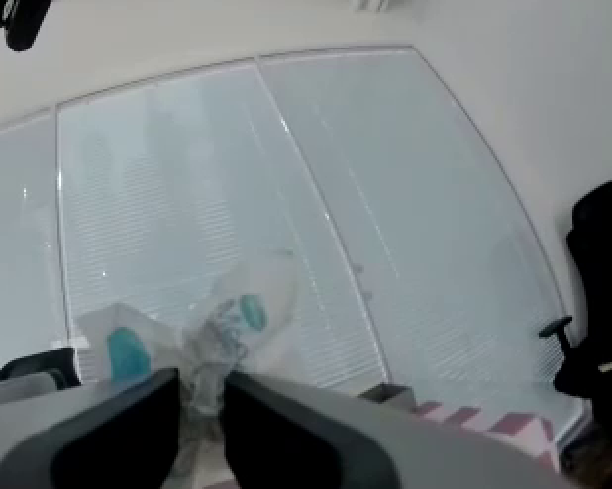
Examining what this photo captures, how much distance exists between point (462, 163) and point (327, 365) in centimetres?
117.7

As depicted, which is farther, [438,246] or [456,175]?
[456,175]

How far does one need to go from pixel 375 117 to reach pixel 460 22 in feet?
3.261

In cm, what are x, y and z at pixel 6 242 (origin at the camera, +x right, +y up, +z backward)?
(-117.2, -0.4, -80.8)

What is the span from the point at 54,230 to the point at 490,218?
193.6 centimetres

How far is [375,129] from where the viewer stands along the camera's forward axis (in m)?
1.430

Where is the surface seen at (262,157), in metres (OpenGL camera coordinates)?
(-0.173, 0.370, -1.236)

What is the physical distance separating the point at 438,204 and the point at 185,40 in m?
1.538

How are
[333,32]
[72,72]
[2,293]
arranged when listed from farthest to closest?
1. [333,32]
2. [72,72]
3. [2,293]

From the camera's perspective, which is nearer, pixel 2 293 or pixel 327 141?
pixel 2 293

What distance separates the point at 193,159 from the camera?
45.34 inches

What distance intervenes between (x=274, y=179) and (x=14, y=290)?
3.748 ft

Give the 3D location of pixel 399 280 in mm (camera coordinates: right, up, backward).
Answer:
(367, -138, -1211)

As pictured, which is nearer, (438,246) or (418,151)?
(438,246)

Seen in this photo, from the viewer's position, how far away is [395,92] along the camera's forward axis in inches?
61.36

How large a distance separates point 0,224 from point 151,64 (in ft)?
3.572

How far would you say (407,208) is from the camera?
1.327 meters

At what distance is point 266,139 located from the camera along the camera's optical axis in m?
1.268

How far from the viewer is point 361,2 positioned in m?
1.741

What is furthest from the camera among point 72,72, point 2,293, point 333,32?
point 333,32

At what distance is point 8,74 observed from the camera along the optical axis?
1001 millimetres

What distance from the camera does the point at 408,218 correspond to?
1.313m

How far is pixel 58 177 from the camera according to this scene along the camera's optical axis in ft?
3.133
